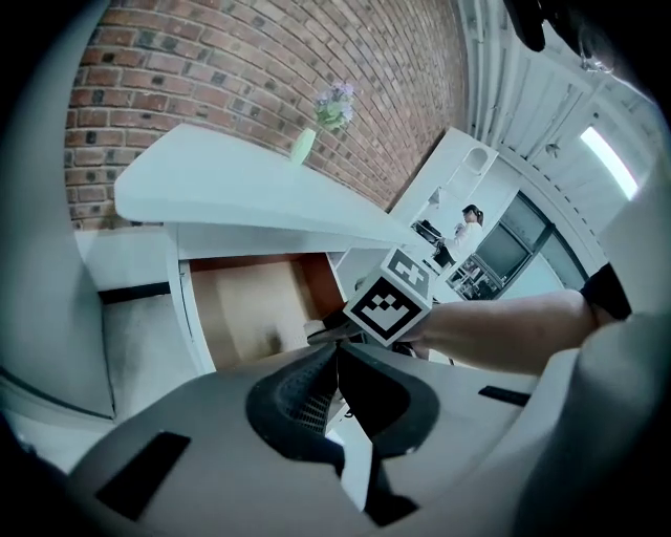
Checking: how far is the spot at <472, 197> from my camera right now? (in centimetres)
207.6
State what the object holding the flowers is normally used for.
Displaying cut flowers
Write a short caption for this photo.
Gripper beside an open drawer
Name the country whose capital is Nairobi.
Kenya
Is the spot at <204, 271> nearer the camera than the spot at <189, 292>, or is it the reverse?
spot at <189, 292>
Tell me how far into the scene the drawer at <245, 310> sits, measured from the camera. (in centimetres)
29.0
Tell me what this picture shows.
A fisheye view shows a gripper near an open drawer in a white piece of furniture, with a vase of flowers by a brick wall, an arm reaching in with a marker cube, and a person in the background.
